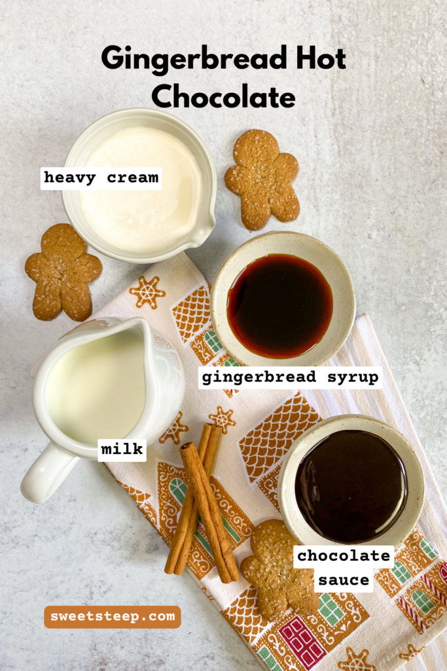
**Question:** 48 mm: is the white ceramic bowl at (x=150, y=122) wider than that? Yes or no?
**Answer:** yes

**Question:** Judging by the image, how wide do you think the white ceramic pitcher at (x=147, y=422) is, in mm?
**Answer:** Measured across, the white ceramic pitcher at (x=147, y=422) comes to 69 mm.

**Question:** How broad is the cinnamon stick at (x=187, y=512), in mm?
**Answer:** The cinnamon stick at (x=187, y=512) is approximately 10 mm in width.

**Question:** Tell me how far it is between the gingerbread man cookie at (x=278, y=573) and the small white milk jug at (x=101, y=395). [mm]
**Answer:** The distance of the gingerbread man cookie at (x=278, y=573) from the small white milk jug at (x=101, y=395) is about 150 mm.

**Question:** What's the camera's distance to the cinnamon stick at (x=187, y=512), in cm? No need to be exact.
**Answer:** The distance between the lens and the cinnamon stick at (x=187, y=512) is 47 cm.

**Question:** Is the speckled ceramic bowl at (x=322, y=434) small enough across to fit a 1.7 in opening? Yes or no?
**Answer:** no

